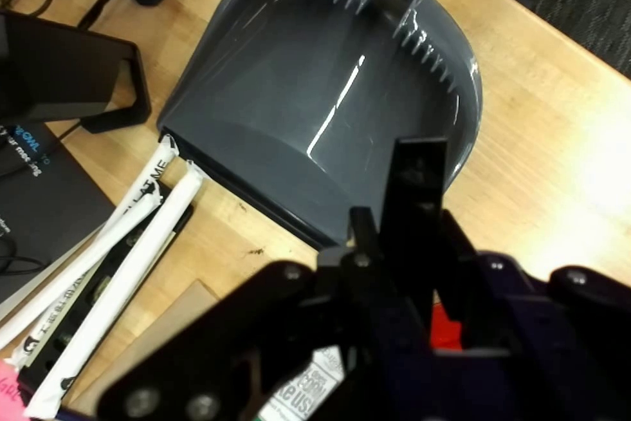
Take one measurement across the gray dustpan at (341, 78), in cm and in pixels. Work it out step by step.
Real span ≈ 20.6 cm
Edge pixels: (221, 0), (466, 159)
Span in the image = √((466 - 221)² + (159 - 0)²) = 292 px
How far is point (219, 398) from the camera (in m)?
0.082
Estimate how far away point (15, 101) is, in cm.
26.6
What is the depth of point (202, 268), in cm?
41.2
